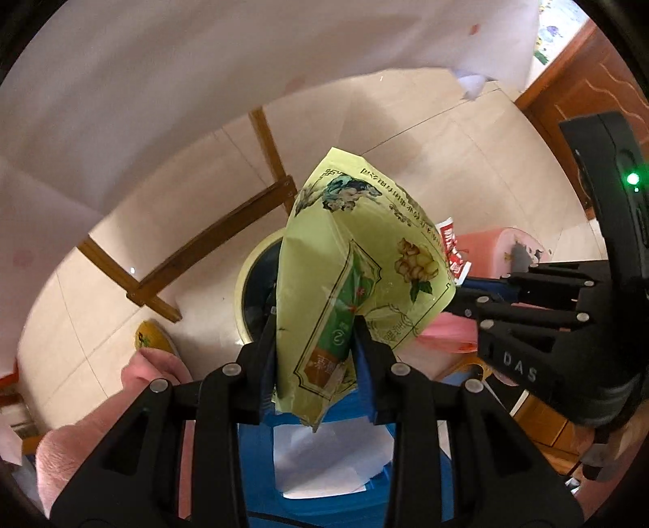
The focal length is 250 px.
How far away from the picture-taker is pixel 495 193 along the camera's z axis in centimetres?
82.7

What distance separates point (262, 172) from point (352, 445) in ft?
2.817

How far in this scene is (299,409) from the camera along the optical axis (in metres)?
0.092

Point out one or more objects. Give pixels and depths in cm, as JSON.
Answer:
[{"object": "green snack bag", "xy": [357, 259], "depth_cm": 10.2}]

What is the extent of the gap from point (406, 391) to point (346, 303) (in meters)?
0.044

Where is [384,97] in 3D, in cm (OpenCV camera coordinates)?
(27.8, -67.9, 87.8)

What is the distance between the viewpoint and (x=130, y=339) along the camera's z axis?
1.874ft

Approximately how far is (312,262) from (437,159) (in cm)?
93.2

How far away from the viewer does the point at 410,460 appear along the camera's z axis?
0.133 ft

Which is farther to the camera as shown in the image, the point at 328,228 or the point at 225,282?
the point at 225,282

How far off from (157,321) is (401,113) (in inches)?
45.21

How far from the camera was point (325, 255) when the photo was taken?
10.0 cm

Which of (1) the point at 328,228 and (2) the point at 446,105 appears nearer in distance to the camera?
(1) the point at 328,228

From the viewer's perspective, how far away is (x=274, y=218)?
2.319ft

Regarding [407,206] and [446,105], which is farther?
[446,105]

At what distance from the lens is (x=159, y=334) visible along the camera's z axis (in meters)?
0.574

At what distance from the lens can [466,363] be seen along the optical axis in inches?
22.78

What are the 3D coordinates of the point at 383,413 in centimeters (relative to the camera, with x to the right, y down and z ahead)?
(1.9, 4.5, 6.2)
